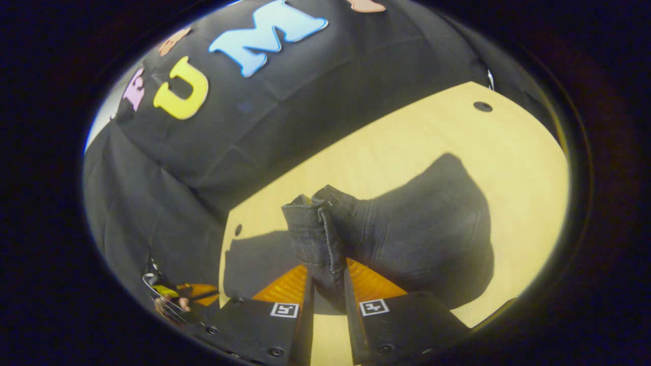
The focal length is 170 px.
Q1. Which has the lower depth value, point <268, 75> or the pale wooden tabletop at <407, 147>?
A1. The pale wooden tabletop at <407, 147>.

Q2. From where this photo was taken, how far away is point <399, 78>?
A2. 409 mm.

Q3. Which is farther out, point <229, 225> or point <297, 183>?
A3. Point <229, 225>.

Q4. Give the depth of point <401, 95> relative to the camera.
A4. 459 mm.

